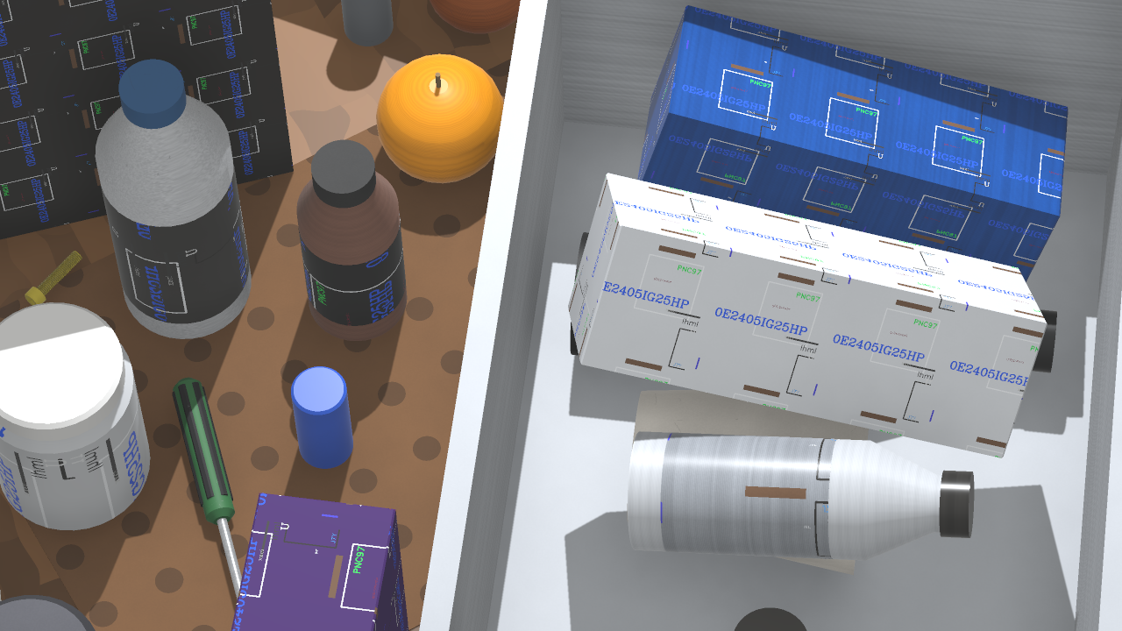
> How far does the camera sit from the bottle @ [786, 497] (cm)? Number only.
183
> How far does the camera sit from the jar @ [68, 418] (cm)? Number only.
188
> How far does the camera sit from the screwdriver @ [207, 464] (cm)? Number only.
197
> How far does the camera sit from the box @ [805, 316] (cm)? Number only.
184
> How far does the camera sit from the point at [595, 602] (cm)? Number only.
194
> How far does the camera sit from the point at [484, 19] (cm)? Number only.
208
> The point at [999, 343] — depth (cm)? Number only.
185
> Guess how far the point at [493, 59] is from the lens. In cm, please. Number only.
210
